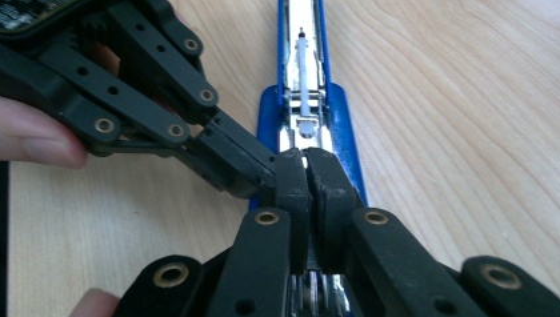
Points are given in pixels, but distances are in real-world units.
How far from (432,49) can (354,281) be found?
0.569 feet

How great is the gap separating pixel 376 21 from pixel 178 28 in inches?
5.63

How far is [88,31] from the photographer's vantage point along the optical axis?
0.336ft

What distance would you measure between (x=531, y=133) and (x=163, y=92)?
188mm

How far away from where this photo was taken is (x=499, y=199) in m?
0.14

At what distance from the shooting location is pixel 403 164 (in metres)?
0.15

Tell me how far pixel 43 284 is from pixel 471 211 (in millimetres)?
206

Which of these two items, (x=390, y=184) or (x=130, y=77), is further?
(x=390, y=184)

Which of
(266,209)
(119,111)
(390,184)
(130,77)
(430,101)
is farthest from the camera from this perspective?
(430,101)

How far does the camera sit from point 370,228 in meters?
0.07

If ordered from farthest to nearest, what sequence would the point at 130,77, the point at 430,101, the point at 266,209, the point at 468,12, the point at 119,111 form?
the point at 468,12 > the point at 430,101 > the point at 130,77 > the point at 119,111 > the point at 266,209

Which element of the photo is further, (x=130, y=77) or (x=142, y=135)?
(x=130, y=77)

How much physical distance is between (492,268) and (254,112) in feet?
0.45

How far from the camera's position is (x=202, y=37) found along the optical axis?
201 mm

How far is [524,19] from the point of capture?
0.19 m

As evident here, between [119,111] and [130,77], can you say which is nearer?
[119,111]

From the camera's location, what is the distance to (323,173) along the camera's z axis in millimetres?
82

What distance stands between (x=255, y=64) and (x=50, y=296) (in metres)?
0.16

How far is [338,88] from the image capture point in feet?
0.53

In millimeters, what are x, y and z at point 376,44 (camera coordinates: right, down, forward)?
(64, -75, 189)

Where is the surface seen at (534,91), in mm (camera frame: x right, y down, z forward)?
(148, -39, 167)

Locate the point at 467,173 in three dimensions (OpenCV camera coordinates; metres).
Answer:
(0.096, 0.008, 0.148)

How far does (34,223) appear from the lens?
149 mm
